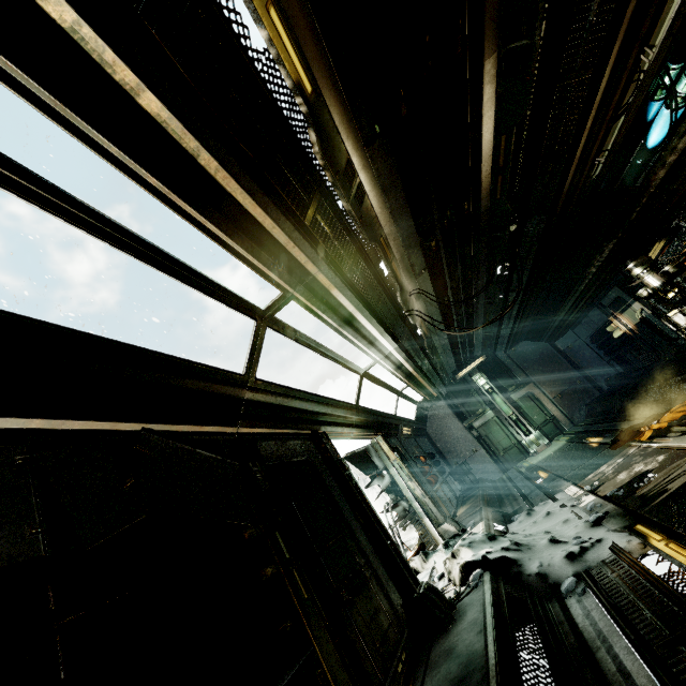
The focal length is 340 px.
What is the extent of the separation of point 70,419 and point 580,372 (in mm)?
17483

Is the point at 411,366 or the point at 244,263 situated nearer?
the point at 244,263

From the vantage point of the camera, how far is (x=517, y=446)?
15.0m

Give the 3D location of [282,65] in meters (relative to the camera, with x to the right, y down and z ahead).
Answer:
(-0.43, -1.98, 2.45)

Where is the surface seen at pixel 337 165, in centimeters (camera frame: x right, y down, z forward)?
(-6, -173, 335)

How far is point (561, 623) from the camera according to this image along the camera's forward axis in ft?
11.4

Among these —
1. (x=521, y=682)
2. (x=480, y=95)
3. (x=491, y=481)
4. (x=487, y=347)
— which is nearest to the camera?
(x=521, y=682)

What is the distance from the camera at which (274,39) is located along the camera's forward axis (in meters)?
2.31

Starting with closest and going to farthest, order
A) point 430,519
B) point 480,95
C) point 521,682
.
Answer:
point 521,682
point 480,95
point 430,519

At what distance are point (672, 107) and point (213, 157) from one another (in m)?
6.45

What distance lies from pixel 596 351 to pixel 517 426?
4.64 metres

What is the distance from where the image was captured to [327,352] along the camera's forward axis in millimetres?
5320

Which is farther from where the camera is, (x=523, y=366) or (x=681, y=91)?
(x=523, y=366)

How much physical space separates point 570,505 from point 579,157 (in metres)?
5.73

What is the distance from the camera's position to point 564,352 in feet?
50.0

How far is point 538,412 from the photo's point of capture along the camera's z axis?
15.0 m

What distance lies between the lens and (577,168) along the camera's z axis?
515cm

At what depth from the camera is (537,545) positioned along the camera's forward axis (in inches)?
190

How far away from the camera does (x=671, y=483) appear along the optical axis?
4.61 meters

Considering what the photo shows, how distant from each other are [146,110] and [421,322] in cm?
719

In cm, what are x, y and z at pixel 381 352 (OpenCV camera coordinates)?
(74, 18, 665)

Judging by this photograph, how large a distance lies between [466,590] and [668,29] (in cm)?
692

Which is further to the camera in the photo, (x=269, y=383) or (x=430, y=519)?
(x=430, y=519)
